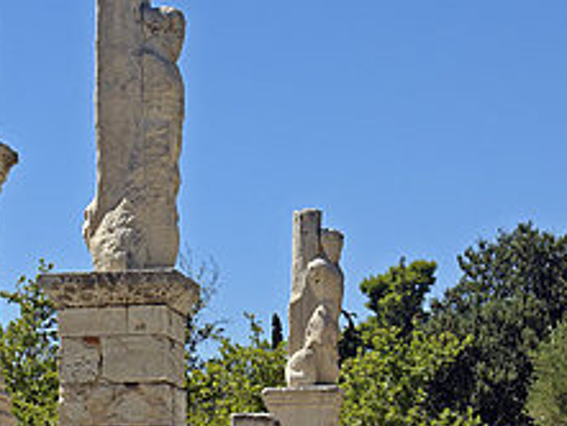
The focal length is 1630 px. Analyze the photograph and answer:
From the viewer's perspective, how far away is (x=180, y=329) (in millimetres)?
10225

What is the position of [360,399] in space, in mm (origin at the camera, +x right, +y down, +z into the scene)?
(1266, 3078, 27043)

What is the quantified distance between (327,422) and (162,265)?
8.22m

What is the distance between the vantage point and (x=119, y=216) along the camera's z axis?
10.0m

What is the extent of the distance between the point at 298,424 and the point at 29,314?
859 centimetres

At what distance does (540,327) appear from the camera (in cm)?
3440

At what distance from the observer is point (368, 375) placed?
93.4 ft

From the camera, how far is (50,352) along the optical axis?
25758 millimetres

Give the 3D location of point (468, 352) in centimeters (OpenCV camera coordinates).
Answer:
(381, 290, 3406)

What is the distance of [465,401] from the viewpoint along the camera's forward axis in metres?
33.6

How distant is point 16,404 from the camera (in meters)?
22.5

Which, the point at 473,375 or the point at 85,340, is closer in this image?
the point at 85,340

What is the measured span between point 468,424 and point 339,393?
10600 mm

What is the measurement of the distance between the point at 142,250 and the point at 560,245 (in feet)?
91.2

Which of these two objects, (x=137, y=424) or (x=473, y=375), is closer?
(x=137, y=424)

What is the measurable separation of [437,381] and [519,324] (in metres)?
2.17

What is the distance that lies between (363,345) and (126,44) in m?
23.6

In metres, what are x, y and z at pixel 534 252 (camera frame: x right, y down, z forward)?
(5.61, 0.89, 36.97)

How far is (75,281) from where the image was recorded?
979 cm

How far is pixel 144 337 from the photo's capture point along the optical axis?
9.76 metres
